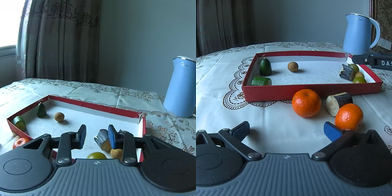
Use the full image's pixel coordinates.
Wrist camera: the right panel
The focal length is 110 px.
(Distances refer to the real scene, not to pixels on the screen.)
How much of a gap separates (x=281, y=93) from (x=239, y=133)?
0.321 ft

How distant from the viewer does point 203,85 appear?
229mm

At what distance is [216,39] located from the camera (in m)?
0.614

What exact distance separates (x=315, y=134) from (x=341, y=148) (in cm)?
7.7

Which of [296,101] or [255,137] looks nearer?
[255,137]

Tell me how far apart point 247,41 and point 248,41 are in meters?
0.012

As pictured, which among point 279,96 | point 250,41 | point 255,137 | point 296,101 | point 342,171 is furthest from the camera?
point 250,41

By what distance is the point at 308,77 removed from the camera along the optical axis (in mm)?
263

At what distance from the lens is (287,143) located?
0.446 feet

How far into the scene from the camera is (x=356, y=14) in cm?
38.4

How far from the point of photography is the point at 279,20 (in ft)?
3.290

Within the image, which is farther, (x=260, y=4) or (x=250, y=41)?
(x=250, y=41)

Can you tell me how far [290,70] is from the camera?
0.897 ft

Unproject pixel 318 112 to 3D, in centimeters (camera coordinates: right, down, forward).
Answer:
(4.0, 2.4, 18.1)

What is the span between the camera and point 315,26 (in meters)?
1.019

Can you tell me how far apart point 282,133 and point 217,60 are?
1.443 feet

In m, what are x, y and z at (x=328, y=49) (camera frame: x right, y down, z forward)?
(0.172, -0.239, 0.508)
